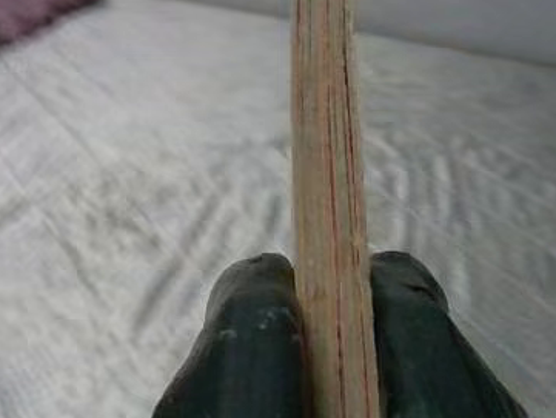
| the point at <120, 161>/the point at <304, 340> farther from lens | The point at <120, 161>. |
| the point at <348, 39>/the point at <448, 168> farther from lens | The point at <448, 168>. |
| the point at <208, 171>/the point at <544, 324> farther from lens | The point at <208, 171>. |
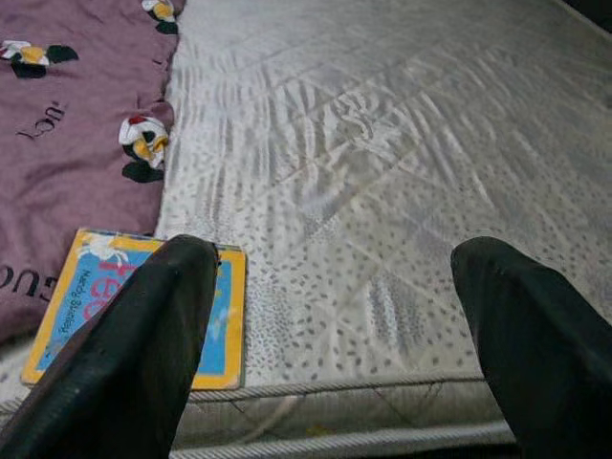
| the point at <452, 164>/the point at <426, 307> farther from lens | The point at <452, 164>. |
| the point at <75, 160>/the point at <488, 116> farther from lens | The point at <488, 116>. |
